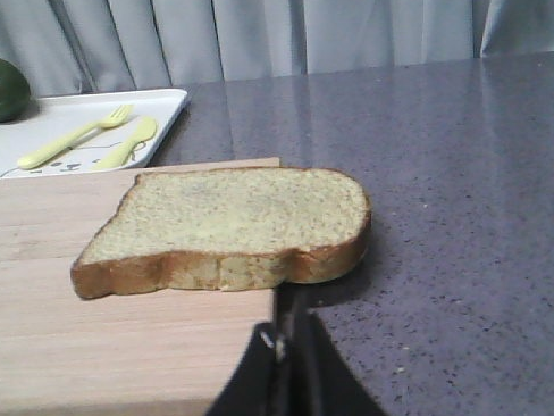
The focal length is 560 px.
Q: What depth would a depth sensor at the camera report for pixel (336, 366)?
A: 3.6 inches.
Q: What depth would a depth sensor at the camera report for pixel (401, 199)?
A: 14.7 inches.
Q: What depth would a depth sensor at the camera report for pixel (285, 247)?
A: 10.3 inches.
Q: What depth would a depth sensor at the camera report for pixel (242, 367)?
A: 3.6 inches.
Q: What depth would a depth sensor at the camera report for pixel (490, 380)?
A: 8.6 inches.
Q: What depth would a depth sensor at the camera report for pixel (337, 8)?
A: 28.3 inches.
